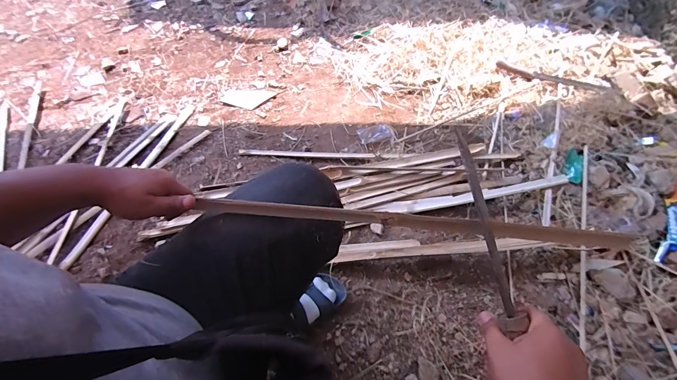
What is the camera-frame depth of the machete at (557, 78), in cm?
114.2
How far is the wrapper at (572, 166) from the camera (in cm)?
95.7
